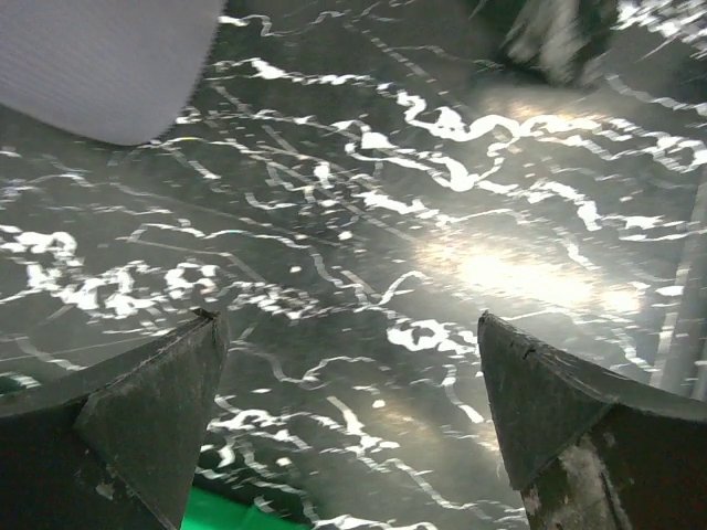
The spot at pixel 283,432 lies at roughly 13.7 inches from the camera.
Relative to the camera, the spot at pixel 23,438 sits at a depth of 2.4 inches.
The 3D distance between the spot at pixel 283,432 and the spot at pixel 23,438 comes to 12.1 inches.
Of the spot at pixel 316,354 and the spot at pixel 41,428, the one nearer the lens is the spot at pixel 41,428.
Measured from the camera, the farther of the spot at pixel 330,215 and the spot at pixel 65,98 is the spot at pixel 330,215.
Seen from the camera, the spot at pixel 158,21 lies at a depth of 11.4 inches.
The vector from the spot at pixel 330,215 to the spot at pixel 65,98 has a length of 7.7 inches.
